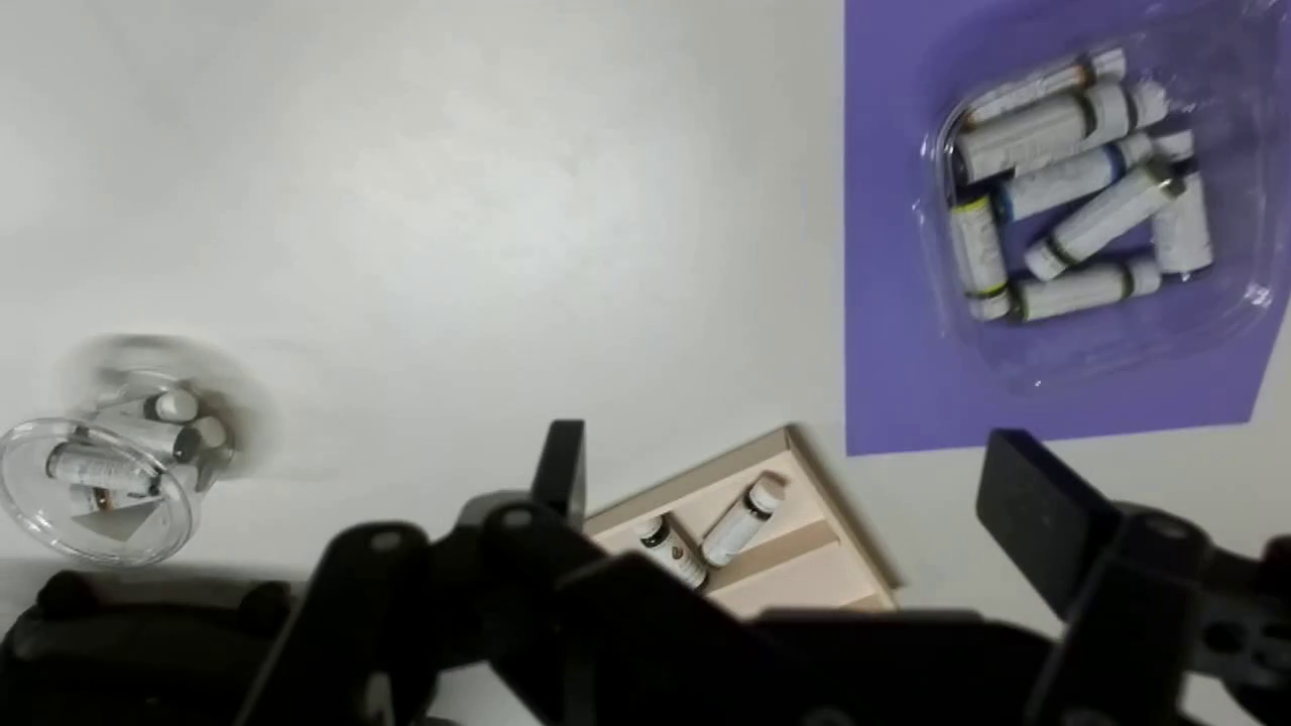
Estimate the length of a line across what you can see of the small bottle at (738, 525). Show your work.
Real size ≈ 8.2 cm
Endpoints: (707, 562), (779, 479)
Apparent size = √((779 − 707)² + (562 − 479)²) = 110 px
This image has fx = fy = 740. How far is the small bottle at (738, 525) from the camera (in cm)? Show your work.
Depth = focal length × real size / apparent size = 740 × 8.2 / 110 = 55.2 cm
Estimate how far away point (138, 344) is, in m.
0.49
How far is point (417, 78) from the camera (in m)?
0.40
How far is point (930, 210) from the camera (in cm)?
42.3
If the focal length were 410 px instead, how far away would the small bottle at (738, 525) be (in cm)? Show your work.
Depth = focal length × real size / apparent size = 410 × 8.2 / 110 = 30.6 cm
